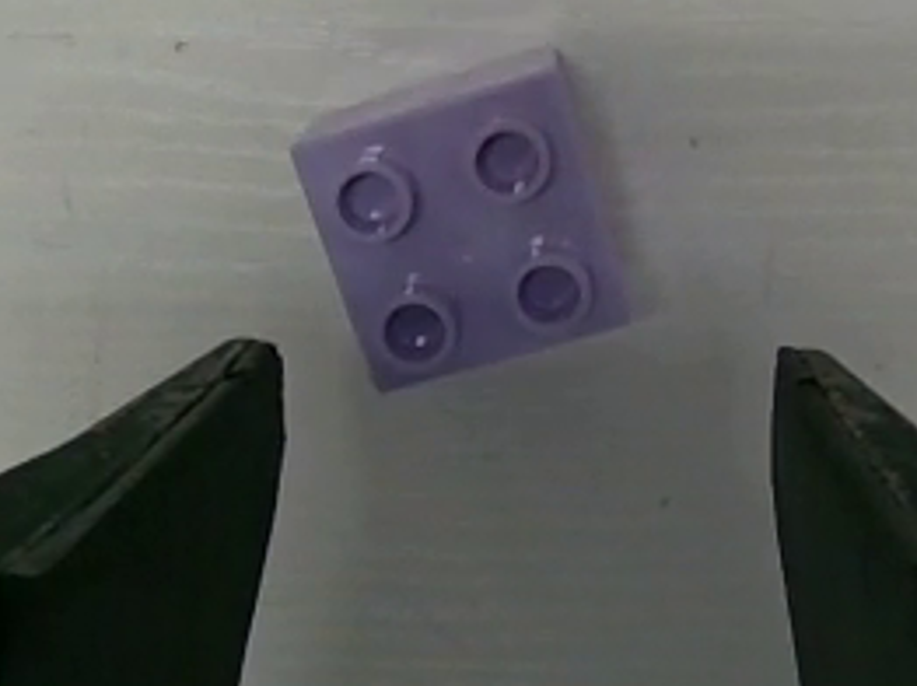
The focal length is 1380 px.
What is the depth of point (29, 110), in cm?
17.2
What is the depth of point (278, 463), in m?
0.151
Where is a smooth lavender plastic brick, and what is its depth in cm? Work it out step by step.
Location: (449, 187)
Opposite edges: (331, 261), (593, 183)
Apparent span = √((593 − 331)² + (261 − 183)²) = 273 px
True span ≈ 3.1 cm
Distance = focal length × true span ÷ apparent span = 1380 × 3.1 ÷ 273 = 15.7 cm
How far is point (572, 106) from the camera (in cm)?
15.5
